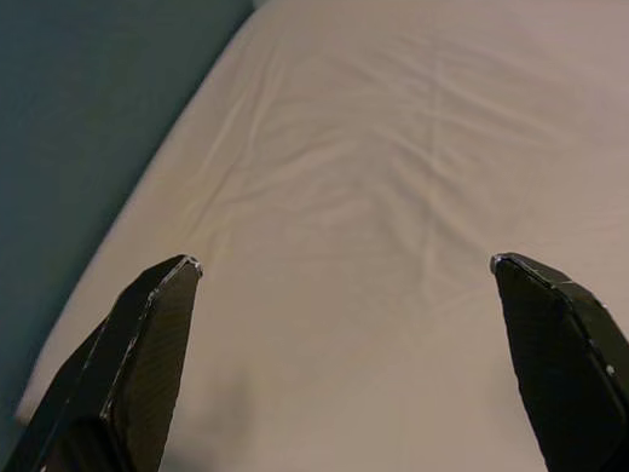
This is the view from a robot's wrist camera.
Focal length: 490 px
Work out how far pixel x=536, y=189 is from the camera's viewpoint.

~535 mm

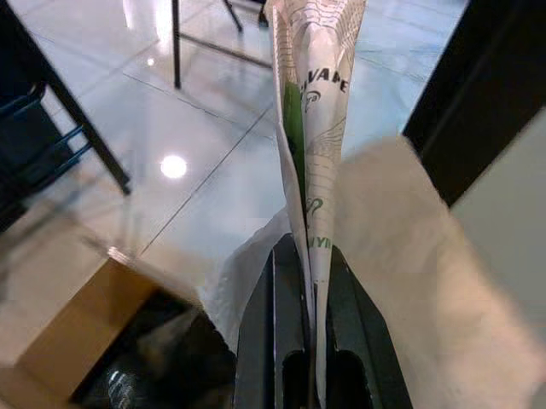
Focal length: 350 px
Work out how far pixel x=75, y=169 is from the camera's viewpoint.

~944 mm

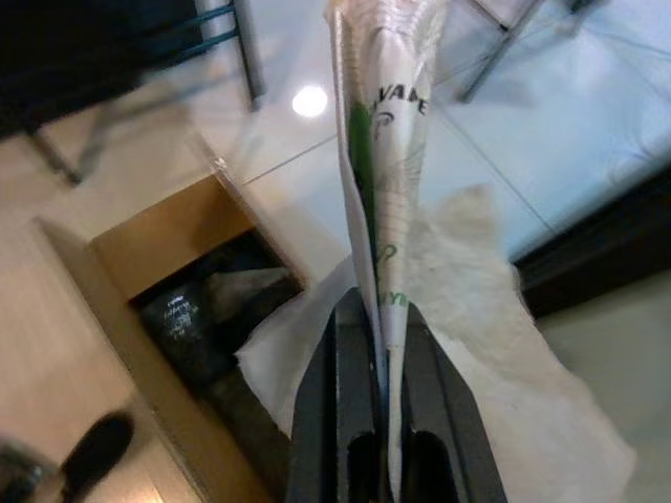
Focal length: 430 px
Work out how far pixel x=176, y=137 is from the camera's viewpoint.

~872 mm

